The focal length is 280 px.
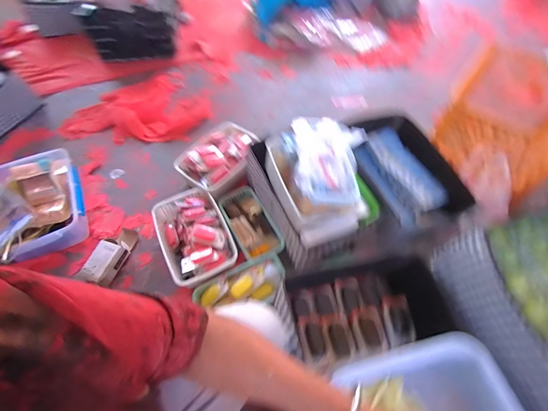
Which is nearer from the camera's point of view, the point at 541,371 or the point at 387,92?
the point at 541,371

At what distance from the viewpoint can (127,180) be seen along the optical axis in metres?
1.065

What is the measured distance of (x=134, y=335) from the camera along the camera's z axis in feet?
0.742

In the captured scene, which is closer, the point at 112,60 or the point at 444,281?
the point at 444,281

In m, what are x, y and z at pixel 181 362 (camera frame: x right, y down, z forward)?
(-0.097, 0.165, 0.296)

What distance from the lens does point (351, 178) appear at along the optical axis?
2.272ft

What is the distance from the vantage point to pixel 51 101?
1245 millimetres

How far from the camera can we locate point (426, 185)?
0.950m

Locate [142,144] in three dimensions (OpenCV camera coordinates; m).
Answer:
(-0.551, -0.256, 1.181)

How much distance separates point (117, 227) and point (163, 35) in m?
1.051

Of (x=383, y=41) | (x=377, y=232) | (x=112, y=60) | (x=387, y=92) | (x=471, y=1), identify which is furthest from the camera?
(x=471, y=1)

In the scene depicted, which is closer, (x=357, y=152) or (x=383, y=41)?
(x=357, y=152)

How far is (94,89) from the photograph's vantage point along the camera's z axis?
140.3 cm

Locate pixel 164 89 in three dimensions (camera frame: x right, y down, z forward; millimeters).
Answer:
(-516, -546, 1325)

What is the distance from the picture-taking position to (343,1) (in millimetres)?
1681

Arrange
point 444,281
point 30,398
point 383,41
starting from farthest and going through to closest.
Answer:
point 383,41, point 444,281, point 30,398

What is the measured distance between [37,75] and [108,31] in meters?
0.439

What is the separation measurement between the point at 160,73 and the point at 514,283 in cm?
157.4

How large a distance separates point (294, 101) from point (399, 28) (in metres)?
1.095

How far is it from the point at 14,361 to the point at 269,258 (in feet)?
2.353

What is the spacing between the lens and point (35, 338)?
0.158 metres

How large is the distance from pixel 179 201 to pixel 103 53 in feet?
3.527

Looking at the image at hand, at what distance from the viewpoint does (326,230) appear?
0.720 meters
